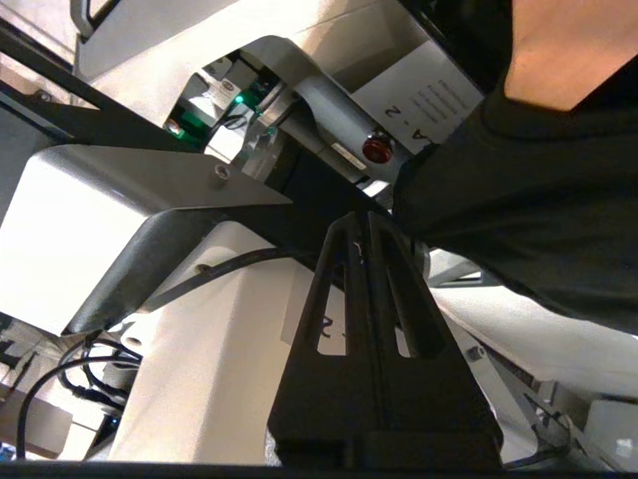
Find the depth of point 159,327. Report lengths in cm.
=> Around 26.7cm.
Tell me how far into the scene point 171,164 sits, measured from the camera. Report lengths in cm.
=> That's 22.9cm.
Along the viewing direction, how far away is point 121,93 (cm)?
=> It's roughly 54.3cm from the lens.
please estimate depth for point 43,107
Report lengths in cm.
=> Looks like 19.2cm.
How far away from the viewer does point 605,246 sit (cm)?
=> I'd estimate 23.4cm.
Depth to point 416,62, please. Report lengths in cm.
=> The depth is 30.2cm.
Could you estimate how far point 604,258 is from the camera (cm)?
=> It's 24.1cm away.
